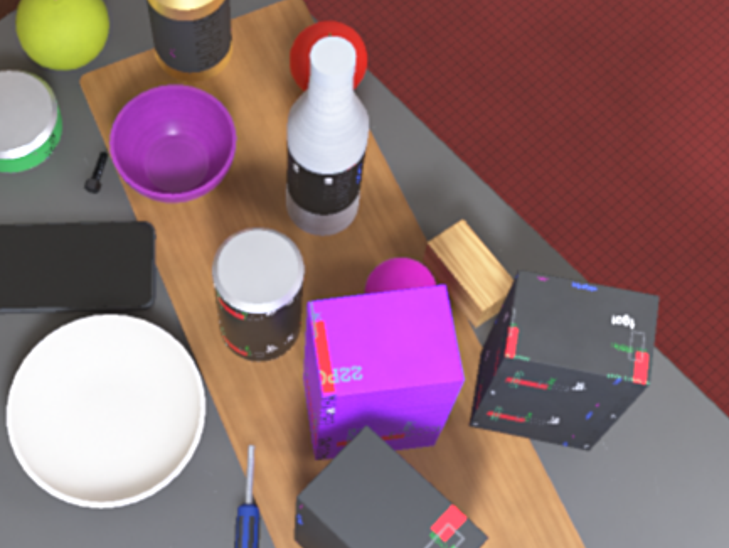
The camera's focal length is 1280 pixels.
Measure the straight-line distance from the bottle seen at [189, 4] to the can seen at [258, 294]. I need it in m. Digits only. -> 0.254
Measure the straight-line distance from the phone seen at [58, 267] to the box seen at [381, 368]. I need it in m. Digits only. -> 0.327
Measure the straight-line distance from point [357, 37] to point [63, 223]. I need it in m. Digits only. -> 0.290
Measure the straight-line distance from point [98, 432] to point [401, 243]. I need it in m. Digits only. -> 0.291
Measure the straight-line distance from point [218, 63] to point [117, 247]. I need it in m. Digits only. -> 0.187
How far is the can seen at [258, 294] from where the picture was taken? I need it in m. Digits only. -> 0.911
